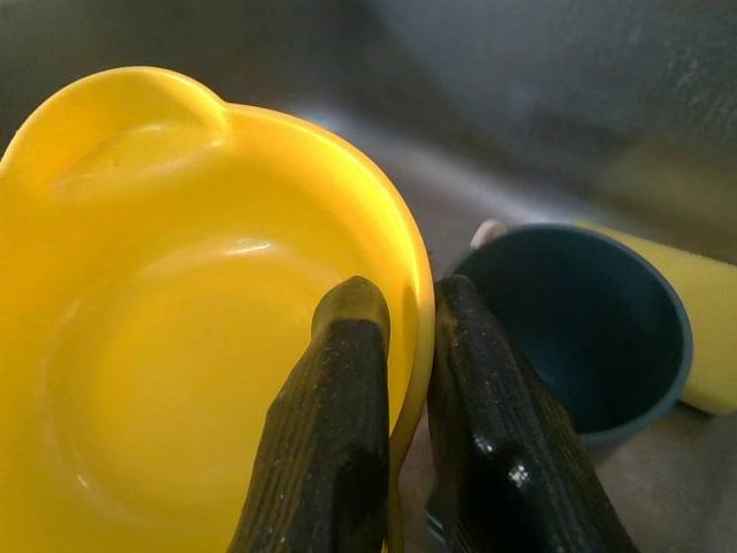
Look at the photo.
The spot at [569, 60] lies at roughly 20.2 cm from the camera.
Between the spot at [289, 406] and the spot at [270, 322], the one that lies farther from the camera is the spot at [270, 322].
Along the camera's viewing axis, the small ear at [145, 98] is 12.7 cm out.
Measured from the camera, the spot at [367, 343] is 7.1 cm away.
